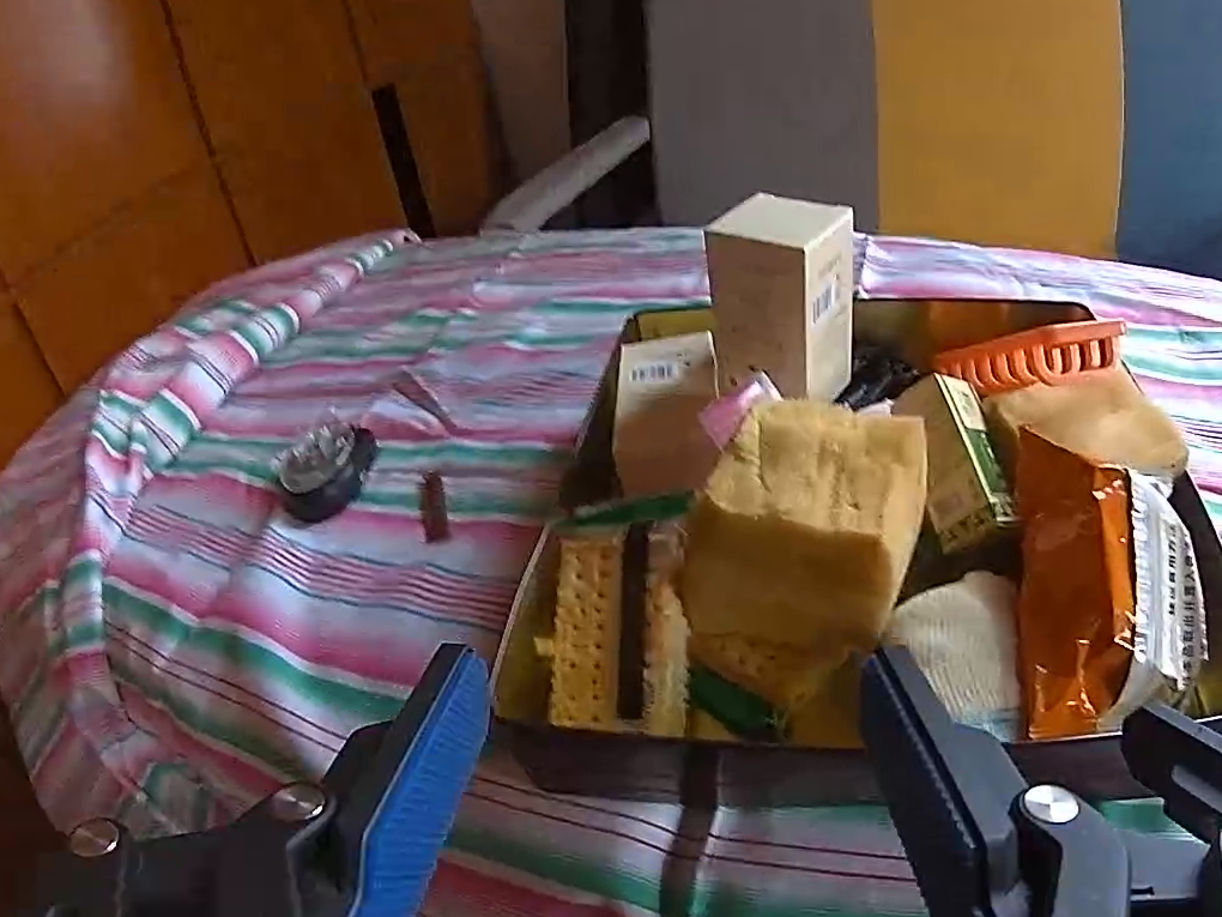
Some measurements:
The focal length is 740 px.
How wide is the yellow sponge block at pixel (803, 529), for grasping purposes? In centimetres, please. 7
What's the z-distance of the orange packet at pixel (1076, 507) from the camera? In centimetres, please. 22
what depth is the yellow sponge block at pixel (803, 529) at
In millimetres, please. 222
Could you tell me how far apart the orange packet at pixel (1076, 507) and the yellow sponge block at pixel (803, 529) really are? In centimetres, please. 9
